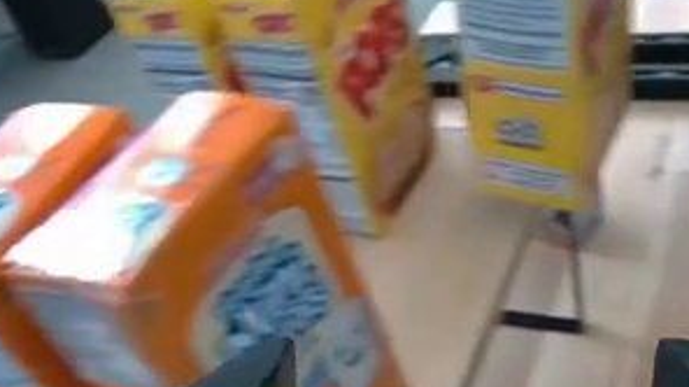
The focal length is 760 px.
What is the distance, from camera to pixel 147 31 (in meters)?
0.314

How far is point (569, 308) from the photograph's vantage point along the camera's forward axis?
1.512 ft

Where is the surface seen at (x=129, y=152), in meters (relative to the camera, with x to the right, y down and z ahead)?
(-0.054, -0.010, 0.200)

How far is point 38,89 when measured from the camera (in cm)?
324.9

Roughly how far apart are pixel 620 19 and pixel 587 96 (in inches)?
1.63

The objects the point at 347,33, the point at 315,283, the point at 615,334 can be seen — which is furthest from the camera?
the point at 615,334

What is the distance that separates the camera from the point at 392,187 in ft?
1.112

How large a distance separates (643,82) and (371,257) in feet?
1.240

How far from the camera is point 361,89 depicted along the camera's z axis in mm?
308

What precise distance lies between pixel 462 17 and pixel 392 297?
4.64 inches

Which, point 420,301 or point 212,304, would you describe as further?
point 420,301

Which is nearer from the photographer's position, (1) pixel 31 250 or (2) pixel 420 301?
(1) pixel 31 250

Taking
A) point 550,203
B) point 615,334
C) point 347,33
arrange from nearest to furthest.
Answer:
point 550,203
point 347,33
point 615,334

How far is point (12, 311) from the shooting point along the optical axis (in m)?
0.189

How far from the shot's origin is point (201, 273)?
0.181 metres

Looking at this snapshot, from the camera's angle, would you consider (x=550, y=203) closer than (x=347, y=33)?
Yes

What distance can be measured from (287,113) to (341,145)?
0.107m

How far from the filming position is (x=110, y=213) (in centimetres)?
18.1

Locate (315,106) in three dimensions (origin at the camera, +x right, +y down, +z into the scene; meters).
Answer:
(-0.010, -0.034, 0.299)

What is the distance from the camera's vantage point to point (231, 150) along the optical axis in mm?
189

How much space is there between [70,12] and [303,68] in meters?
3.326

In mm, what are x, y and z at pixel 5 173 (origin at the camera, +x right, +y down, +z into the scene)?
(-88, -5, 206)

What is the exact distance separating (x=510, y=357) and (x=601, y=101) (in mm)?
222
